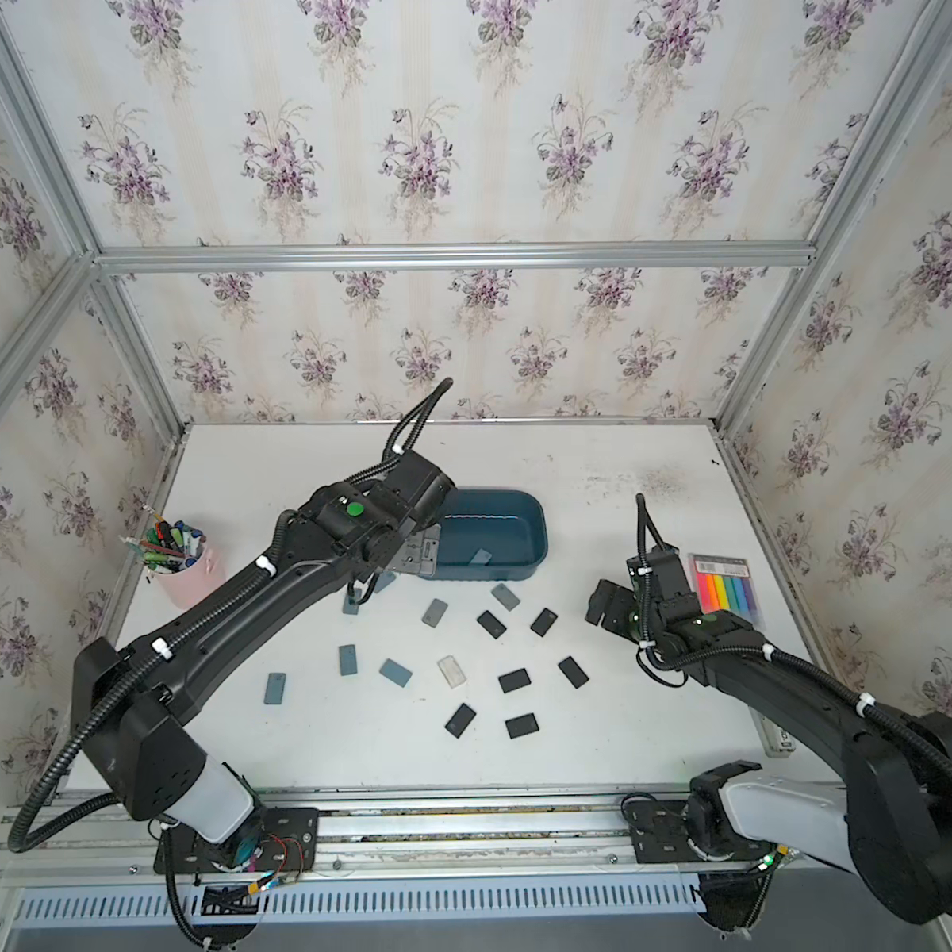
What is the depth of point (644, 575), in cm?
68.9
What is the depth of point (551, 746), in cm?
81.9
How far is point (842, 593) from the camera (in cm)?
94.4
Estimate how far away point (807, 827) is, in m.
0.530
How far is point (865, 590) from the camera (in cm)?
90.4
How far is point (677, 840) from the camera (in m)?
0.736
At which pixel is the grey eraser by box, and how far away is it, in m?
(504, 597), 0.964 m
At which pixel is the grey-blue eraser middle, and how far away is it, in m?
(397, 674), 0.881 m
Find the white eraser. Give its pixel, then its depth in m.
(448, 666), 0.885 m
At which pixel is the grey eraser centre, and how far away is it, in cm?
(436, 608), 95.0 cm
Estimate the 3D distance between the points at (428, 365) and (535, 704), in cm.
65.9
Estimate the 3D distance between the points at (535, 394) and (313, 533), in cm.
81.9
